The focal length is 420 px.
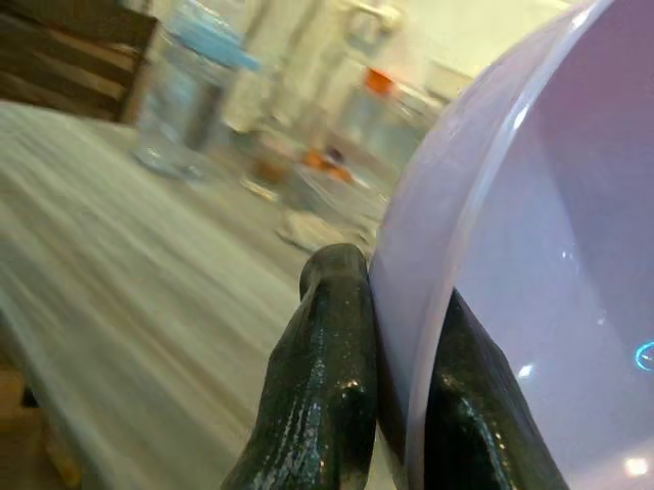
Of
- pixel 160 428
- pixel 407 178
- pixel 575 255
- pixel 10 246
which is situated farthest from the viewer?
pixel 10 246

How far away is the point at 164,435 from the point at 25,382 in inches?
2.81

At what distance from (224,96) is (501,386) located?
479 mm

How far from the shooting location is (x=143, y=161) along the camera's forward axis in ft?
1.563

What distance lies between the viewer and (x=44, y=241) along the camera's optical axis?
0.280 m

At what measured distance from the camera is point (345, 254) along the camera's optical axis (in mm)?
82

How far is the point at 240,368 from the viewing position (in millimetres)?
258

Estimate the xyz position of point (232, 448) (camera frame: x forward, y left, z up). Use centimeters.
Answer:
(20.6, 4.8, -10.6)

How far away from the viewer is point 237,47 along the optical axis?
1.485 ft

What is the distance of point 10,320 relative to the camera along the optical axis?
214 mm

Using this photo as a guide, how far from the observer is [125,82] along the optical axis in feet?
3.138

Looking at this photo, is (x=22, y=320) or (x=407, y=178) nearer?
(x=407, y=178)

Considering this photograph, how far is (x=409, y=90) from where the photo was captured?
75.3 centimetres

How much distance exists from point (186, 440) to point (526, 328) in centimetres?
16.4

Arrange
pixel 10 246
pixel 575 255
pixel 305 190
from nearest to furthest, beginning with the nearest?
pixel 575 255 < pixel 10 246 < pixel 305 190

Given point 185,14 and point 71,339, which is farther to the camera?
point 185,14

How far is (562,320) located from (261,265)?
29.4 centimetres

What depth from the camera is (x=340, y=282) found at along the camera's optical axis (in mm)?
71

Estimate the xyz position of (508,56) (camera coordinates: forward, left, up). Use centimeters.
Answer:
(7.4, -3.2, 3.2)

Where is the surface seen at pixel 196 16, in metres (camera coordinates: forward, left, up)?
(0.426, 0.136, 0.228)

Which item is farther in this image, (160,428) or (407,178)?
(160,428)

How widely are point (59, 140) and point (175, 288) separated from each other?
10.44 inches

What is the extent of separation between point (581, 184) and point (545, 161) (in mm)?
18
